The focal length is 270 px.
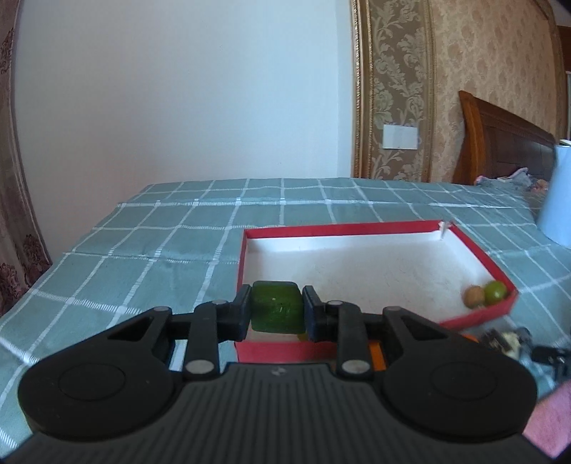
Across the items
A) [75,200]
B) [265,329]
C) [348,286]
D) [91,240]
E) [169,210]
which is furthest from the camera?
[75,200]

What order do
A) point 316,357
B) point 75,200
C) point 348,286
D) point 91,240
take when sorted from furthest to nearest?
point 75,200
point 91,240
point 348,286
point 316,357

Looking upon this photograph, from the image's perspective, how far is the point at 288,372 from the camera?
0.195 feet

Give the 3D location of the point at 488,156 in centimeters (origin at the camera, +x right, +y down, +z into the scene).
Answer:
(101.2, -33.5, 95.9)

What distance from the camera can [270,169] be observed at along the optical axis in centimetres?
90.3

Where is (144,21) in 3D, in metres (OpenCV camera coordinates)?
(-0.431, -0.657, 0.584)

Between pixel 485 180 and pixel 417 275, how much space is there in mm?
1024

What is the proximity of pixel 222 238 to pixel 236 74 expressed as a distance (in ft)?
2.006

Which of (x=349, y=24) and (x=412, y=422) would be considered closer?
(x=412, y=422)

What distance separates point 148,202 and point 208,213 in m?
0.170

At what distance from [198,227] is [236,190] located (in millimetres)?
197

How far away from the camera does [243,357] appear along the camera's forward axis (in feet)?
0.638

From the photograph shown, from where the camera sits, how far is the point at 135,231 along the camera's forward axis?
42.8 cm

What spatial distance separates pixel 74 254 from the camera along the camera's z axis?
0.350 m

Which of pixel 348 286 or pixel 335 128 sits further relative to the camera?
pixel 335 128

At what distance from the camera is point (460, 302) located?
0.252 meters

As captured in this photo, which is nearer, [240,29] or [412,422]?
[412,422]

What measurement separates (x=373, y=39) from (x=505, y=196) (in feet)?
2.229

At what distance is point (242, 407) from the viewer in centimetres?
4.7

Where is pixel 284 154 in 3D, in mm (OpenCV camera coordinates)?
(20, -248, 894)

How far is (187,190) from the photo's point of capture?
2.028 feet

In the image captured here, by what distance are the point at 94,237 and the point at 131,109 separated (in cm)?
50.5

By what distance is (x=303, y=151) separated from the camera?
0.909 meters
